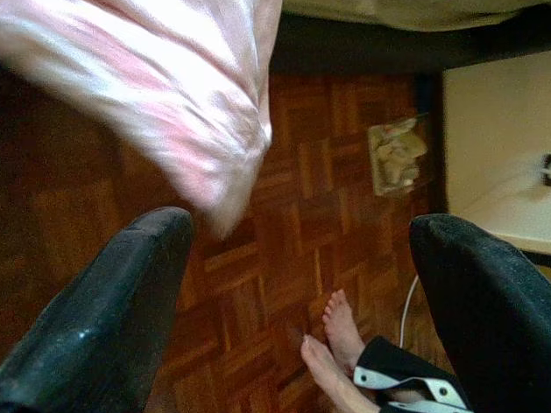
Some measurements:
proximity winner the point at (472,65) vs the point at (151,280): the point at (151,280)
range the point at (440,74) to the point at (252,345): 93 cm
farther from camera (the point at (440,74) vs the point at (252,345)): the point at (440,74)
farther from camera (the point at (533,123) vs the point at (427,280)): the point at (533,123)
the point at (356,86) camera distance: 96 cm
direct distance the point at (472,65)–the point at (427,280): 106 cm
